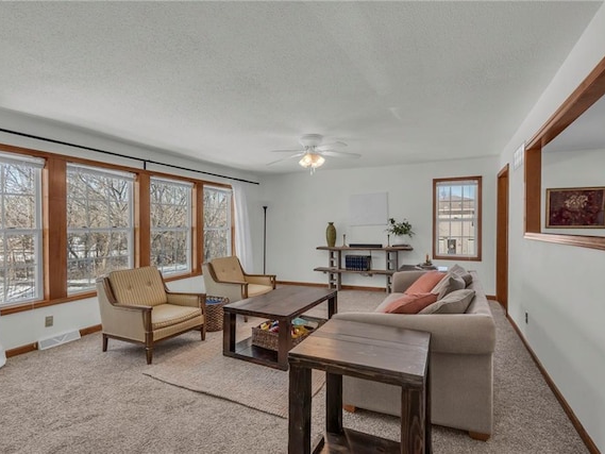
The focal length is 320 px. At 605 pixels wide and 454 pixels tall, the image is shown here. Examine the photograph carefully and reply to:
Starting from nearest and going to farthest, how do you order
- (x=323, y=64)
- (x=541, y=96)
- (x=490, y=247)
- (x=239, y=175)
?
(x=323, y=64) < (x=541, y=96) < (x=490, y=247) < (x=239, y=175)

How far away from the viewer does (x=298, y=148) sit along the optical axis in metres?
4.56

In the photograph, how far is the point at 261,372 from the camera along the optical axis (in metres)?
2.79

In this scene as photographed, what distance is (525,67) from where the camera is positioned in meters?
2.22

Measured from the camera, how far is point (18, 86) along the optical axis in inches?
104

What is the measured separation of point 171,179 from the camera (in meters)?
5.10

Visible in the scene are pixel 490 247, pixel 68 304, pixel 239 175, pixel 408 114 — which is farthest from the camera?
pixel 239 175

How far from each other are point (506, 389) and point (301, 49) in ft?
9.41

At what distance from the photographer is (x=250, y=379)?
2669 mm

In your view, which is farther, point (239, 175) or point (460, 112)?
point (239, 175)

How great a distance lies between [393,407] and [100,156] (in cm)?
424

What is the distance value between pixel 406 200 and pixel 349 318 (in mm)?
4239

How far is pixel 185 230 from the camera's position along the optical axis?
5.45m

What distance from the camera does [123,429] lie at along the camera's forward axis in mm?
2066

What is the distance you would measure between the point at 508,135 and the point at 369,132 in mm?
1760

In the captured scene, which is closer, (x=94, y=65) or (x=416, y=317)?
(x=416, y=317)

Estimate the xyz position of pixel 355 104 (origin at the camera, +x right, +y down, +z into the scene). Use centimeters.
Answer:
(50, -114, 295)

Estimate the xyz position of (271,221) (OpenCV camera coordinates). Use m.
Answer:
(-0.67, -0.12, 7.13)

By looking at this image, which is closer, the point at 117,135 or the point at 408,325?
the point at 408,325

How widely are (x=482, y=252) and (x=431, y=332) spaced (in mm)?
4103

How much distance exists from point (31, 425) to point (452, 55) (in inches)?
144

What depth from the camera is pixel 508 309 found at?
4.12 meters

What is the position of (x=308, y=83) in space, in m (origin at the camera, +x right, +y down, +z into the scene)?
(0.06, -1.13, 2.53)
